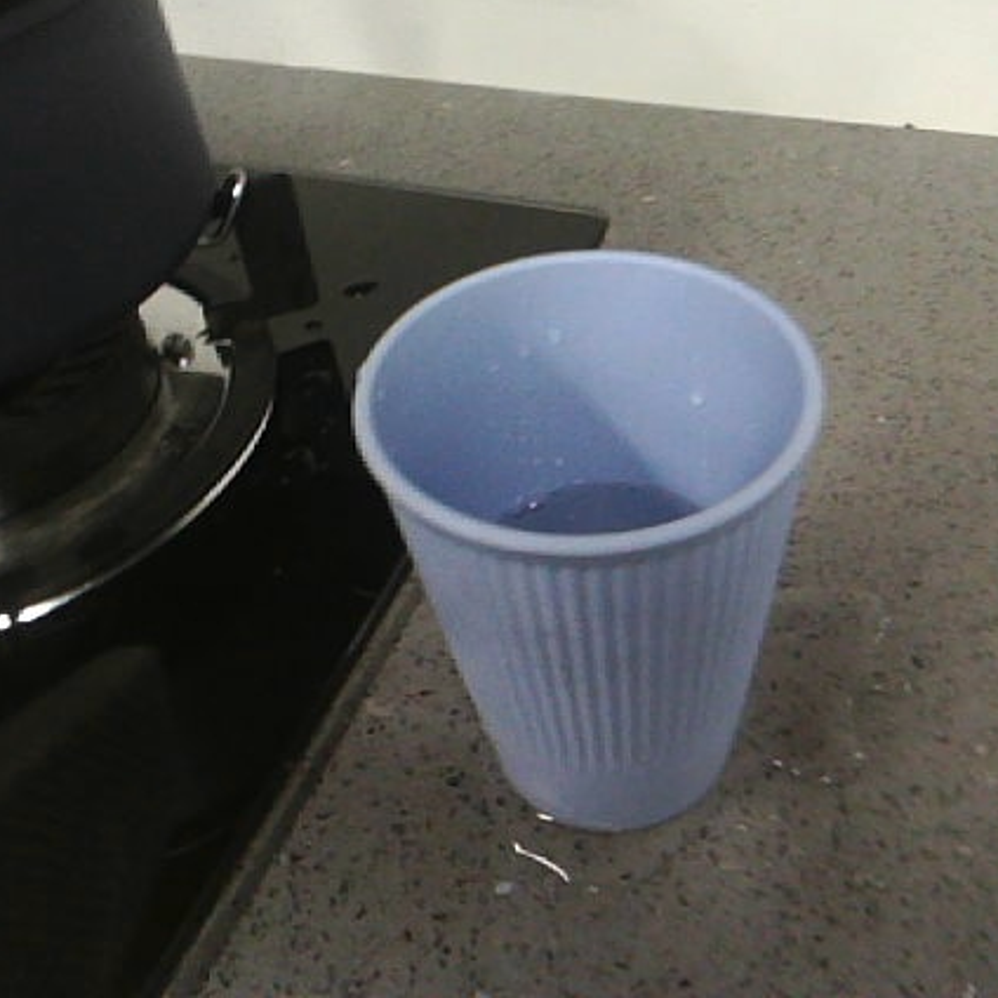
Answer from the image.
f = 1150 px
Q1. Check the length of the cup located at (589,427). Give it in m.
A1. 0.110 m

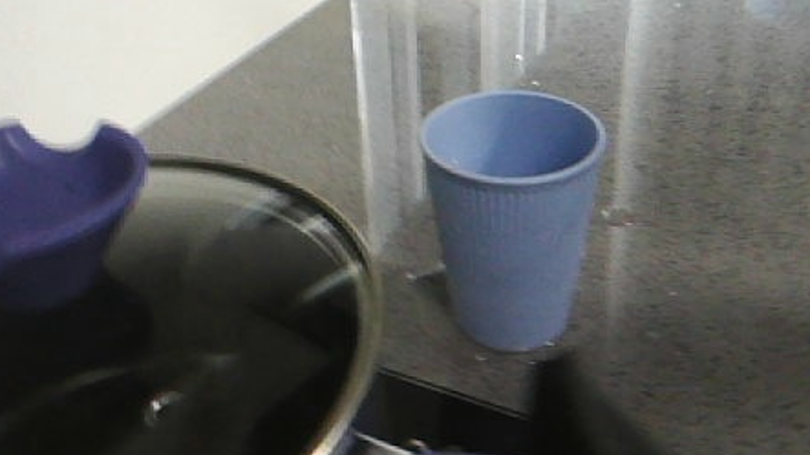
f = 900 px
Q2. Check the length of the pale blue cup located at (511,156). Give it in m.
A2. 0.122 m

